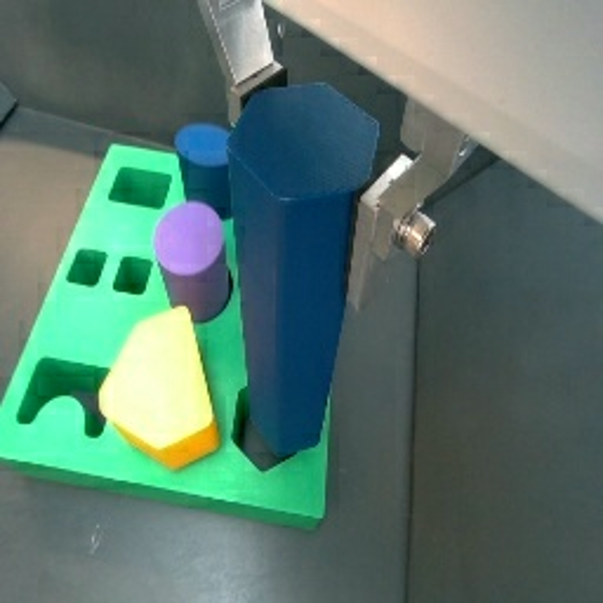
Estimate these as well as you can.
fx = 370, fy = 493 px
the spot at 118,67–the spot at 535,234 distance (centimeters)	43.2
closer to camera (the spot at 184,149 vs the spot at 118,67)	spot at 184,149
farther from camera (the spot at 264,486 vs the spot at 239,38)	spot at 264,486
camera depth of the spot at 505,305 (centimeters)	29.7
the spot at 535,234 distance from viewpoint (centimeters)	30.2
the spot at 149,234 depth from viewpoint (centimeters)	32.1
